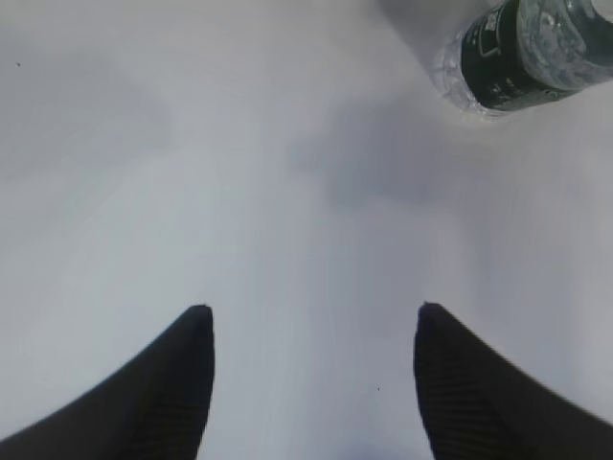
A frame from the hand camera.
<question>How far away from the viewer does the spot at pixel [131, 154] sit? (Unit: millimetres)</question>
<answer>259 millimetres.</answer>
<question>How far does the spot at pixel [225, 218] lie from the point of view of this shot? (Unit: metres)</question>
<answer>It's roughly 0.269 metres from the lens.</answer>
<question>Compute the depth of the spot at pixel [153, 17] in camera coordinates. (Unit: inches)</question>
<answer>10.2 inches, roughly.</answer>
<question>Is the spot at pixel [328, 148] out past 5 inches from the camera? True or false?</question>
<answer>true</answer>
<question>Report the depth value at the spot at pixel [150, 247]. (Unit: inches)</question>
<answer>I'd estimate 10.3 inches.</answer>
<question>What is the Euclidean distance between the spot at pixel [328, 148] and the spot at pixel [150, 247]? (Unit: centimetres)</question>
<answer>Around 11.6 centimetres, point to point.</answer>
